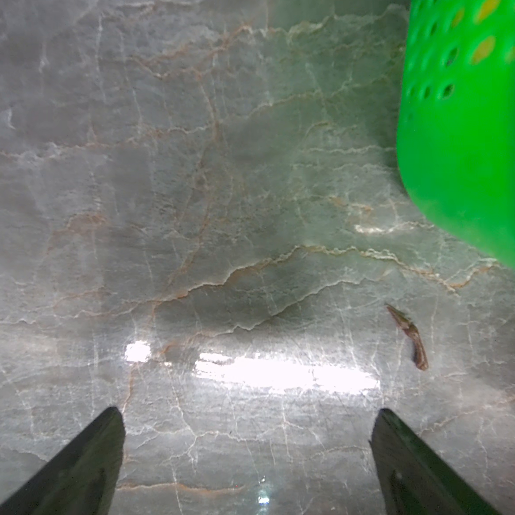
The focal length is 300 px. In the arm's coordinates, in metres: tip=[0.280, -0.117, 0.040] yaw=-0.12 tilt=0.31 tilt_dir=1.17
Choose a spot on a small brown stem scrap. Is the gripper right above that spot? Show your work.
Small brown stem scrap: pixel (403, 321)
Going straight down, the gripper lands at: (236, 368)
Error right in the picture ~ 0.071 m
Error up in the picture ~ 0.019 m
Picture right, in the arm's axes = (cos(yaw), sin(yaw)) = (cos(-0.12), sin(-0.12)) = (0.993, -0.120)
Picture up, in the arm's axes = (-sin(yaw), cos(yaw)) = (0.120, 0.993)
Move = error right * picture right + error up * picture up = 0.071 * (0.993, -0.120) + 0.019 * (0.120, 0.993) = (0.073, 0.010) m
Target = tip + move = (0.280, -0.117) + (0.073, 0.010) = (0.353, -0.107) m
Distance to move = sqrt(0.073**2 + 0.010**2) = 0.074 m
Lined up (within 0.02 m)? 0.074 >= 0.02, so no
